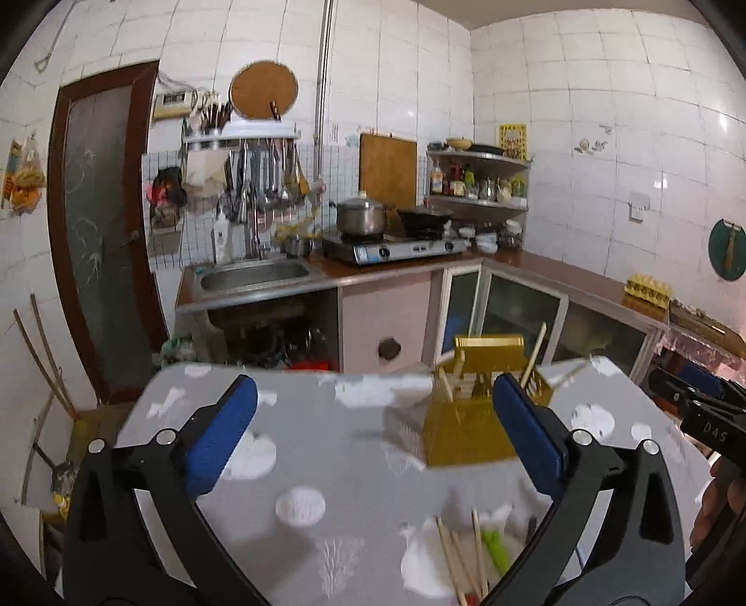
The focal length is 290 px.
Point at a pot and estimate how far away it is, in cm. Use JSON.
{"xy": [361, 215], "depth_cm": 128.0}
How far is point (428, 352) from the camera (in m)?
1.613
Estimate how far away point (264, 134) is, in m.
1.167
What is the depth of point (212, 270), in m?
1.161
